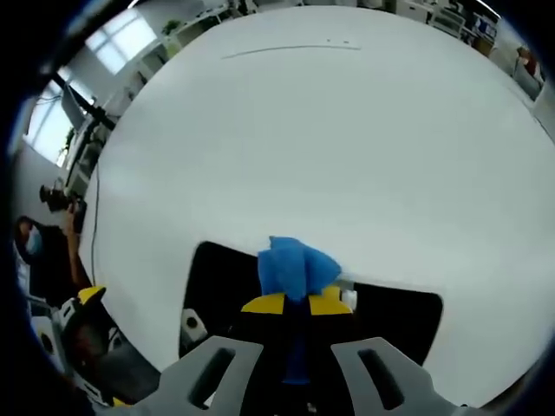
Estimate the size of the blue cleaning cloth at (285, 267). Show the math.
Physical size: about 5.3 cm
Opposite edges: (257, 261), (334, 279)
Size in pixels = sqrt((334 - 257)^2 + (279 - 261)^2) = 79 px
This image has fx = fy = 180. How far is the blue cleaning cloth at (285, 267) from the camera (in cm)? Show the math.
Distance from the camera = focal length * physical size / size in pixels = 180 * 5.3 / 79 = 12.1 cm
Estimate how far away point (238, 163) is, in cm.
18.5
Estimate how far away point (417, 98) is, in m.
0.169
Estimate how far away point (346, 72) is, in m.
0.203
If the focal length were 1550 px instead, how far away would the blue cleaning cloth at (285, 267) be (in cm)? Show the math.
Distance from the camera = focal length * physical size / size in pixels = 1550 * 5.3 / 79 = 104.0 cm
